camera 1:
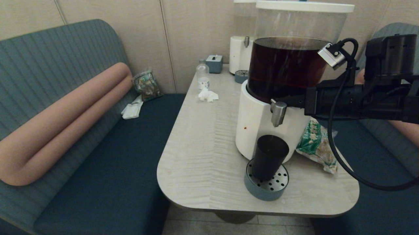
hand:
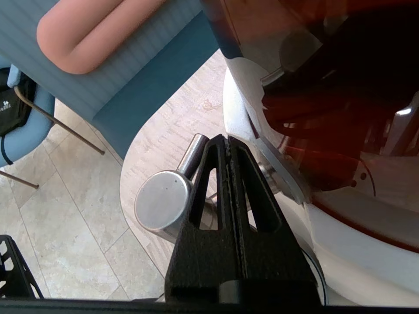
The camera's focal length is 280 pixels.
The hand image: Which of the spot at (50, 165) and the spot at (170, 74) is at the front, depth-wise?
spot at (170, 74)
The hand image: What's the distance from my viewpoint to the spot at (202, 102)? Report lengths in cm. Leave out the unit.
46.6
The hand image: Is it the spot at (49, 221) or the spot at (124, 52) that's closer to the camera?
spot at (124, 52)
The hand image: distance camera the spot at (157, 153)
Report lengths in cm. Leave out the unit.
46.2
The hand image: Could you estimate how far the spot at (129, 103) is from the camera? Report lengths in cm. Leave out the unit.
101.2
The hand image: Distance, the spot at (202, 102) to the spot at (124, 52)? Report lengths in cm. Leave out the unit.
70.4
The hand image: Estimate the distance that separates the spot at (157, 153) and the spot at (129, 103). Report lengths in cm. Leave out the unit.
61.8
